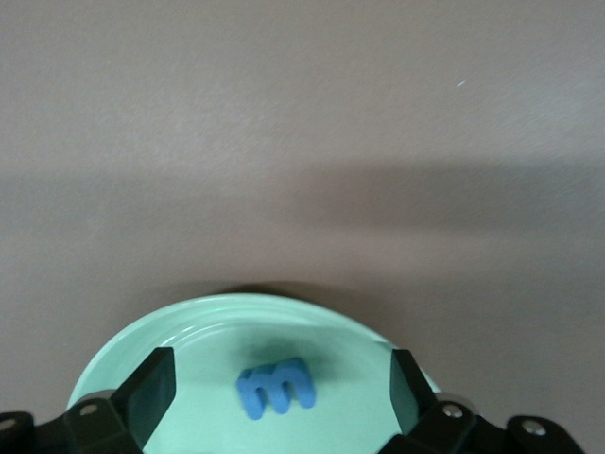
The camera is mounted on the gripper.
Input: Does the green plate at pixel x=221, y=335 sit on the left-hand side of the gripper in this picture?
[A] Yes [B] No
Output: [A]
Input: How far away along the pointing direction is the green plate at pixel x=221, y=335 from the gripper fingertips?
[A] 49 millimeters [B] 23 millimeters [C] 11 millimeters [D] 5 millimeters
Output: [B]
